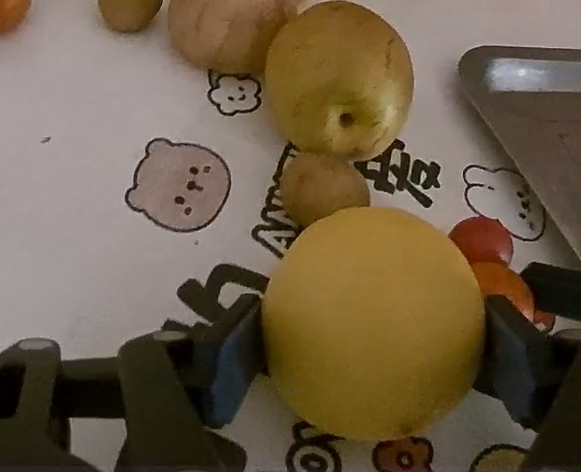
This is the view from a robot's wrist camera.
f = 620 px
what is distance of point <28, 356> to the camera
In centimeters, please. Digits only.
9.8
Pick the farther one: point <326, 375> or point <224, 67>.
point <224, 67>
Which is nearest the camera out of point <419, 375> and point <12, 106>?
point <419, 375>
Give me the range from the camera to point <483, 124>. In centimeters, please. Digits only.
27.1
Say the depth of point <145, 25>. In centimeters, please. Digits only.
23.7
